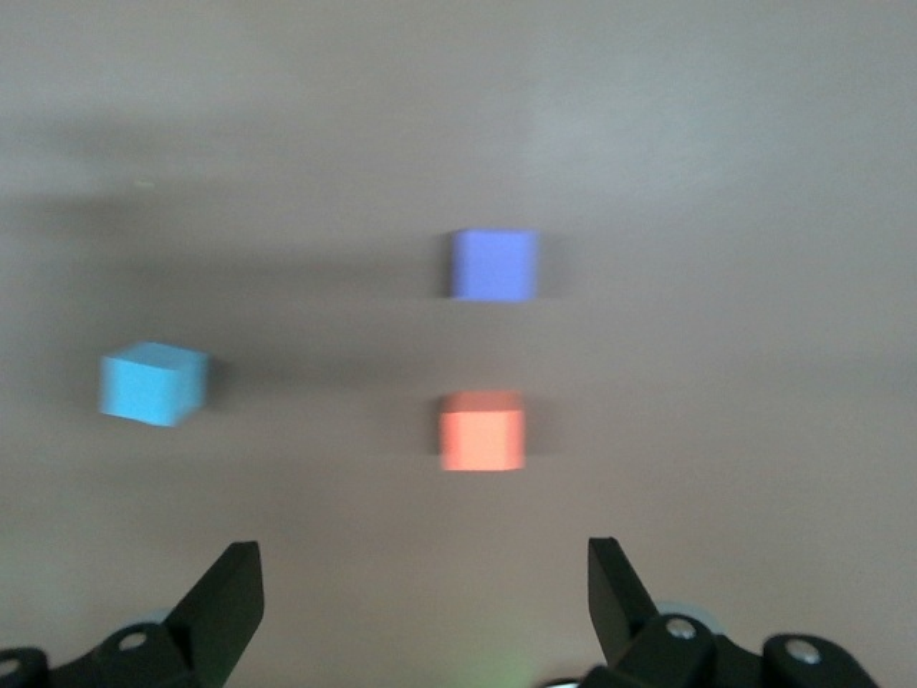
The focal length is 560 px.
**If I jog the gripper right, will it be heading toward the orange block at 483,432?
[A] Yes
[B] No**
A

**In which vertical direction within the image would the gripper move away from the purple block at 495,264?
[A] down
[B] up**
A

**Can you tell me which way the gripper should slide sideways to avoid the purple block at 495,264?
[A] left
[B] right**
A

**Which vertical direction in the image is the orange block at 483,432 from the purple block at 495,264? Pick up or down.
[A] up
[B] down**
B

